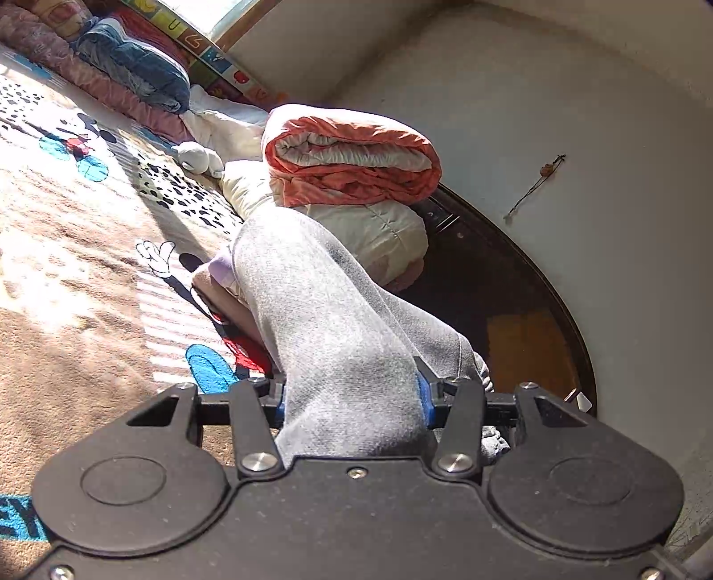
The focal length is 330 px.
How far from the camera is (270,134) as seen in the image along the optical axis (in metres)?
0.852

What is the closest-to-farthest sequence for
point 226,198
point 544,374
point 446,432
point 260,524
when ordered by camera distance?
point 260,524
point 446,432
point 544,374
point 226,198

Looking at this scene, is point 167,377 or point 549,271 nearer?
point 167,377

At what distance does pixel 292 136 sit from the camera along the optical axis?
0.869 meters

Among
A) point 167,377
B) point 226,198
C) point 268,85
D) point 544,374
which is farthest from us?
point 268,85

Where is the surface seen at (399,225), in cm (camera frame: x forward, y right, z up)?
(92.7, 11.6, 17.3)

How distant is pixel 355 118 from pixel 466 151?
0.615 metres

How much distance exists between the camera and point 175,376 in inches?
13.28

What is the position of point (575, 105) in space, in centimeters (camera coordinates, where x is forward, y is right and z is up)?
(110.0, 98.6, 82.1)

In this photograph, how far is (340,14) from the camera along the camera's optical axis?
142.5cm

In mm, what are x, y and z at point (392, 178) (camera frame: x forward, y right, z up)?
(999, 109, 341)

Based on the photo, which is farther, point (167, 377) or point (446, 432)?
point (167, 377)

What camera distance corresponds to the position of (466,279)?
3.552 feet

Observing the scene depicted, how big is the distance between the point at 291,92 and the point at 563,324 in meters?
1.782

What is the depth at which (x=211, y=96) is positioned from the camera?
125.9 cm

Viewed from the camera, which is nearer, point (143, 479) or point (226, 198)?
point (143, 479)

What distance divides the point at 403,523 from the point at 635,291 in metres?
1.274

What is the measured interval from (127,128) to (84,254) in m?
0.680

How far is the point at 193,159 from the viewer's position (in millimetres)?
898

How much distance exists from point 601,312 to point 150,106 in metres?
1.749

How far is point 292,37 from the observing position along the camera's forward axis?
4.624 feet

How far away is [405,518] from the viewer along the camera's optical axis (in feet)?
0.152

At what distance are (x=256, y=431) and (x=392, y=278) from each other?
2.995 feet
